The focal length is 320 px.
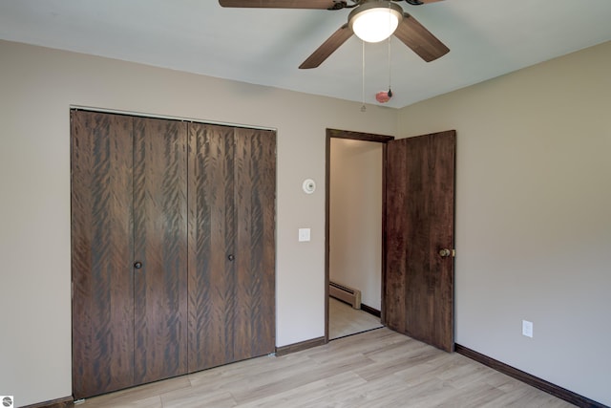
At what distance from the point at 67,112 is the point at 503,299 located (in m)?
3.59

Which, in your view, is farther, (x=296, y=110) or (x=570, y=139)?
(x=296, y=110)

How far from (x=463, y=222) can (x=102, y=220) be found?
300 cm

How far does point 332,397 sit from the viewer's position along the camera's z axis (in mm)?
2309

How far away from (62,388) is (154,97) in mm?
2133

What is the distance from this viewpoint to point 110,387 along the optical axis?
2.32 metres

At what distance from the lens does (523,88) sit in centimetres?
251

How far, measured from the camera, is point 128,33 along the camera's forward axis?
1.97m

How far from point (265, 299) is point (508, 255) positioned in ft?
6.83

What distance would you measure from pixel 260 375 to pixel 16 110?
2.55 metres

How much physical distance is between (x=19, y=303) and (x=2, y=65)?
1512 mm

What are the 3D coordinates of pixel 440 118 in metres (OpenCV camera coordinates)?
(1.34, -0.84, 3.16)

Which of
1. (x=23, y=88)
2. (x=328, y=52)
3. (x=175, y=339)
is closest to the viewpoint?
(x=328, y=52)

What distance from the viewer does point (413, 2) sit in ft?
4.47

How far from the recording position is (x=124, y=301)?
7.71 ft

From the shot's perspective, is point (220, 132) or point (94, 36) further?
point (220, 132)

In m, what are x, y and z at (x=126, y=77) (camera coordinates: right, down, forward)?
(-1.31, -0.93, 2.33)

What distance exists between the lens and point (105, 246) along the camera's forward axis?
2.29 meters

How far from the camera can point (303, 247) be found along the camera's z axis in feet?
9.98

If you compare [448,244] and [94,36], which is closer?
[94,36]

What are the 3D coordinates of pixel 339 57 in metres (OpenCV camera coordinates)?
(0.25, -1.06, 2.31)

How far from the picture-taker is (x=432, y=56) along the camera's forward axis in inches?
67.4

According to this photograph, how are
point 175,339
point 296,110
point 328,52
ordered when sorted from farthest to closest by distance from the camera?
point 296,110 → point 175,339 → point 328,52
